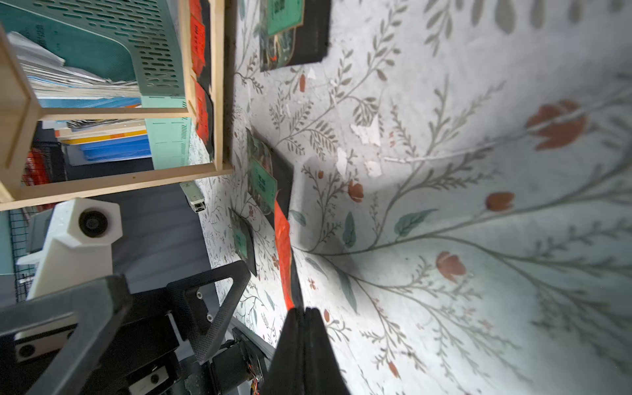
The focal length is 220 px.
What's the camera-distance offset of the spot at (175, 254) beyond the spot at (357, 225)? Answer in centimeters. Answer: ~54.8 centimetres
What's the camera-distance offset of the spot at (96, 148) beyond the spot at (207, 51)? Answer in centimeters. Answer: ~32.0 centimetres
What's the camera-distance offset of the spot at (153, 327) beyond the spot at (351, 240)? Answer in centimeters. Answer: ~2.9 centimetres
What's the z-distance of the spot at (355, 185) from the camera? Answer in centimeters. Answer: ~13.1 centimetres
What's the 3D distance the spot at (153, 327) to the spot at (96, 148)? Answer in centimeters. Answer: ~58.8 centimetres
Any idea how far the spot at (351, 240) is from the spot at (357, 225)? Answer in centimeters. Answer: ~1.2 centimetres
